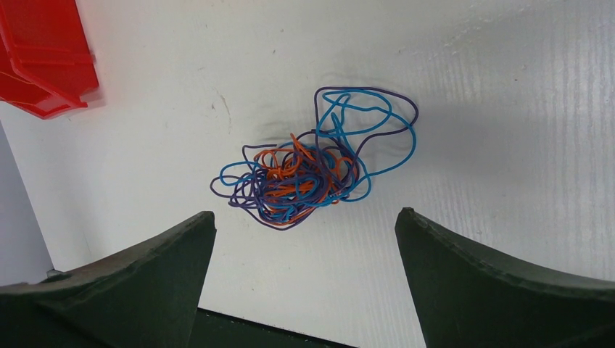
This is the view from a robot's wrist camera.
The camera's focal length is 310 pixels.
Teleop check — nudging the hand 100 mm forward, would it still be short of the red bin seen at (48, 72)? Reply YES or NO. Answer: YES
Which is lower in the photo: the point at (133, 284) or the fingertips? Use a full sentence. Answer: In the photo, the point at (133, 284) appears lower than the fingertips.
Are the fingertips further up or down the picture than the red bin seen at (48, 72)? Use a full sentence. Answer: The fingertips are further down in the picture.
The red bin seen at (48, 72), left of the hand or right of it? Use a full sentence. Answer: With the gripper as reference, the red bin seen at (48, 72) sits to the left.
